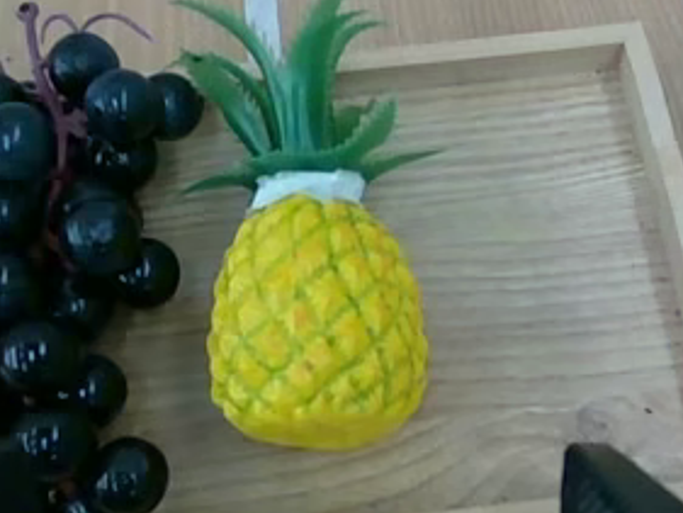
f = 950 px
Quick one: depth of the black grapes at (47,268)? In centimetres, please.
26.6 cm
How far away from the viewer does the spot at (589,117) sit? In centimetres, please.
31.4 cm
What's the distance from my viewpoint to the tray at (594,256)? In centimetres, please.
29.3 cm
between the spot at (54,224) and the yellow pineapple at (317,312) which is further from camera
the spot at (54,224)
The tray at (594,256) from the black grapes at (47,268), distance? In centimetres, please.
16.3 cm
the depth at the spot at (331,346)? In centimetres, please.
22.9 cm
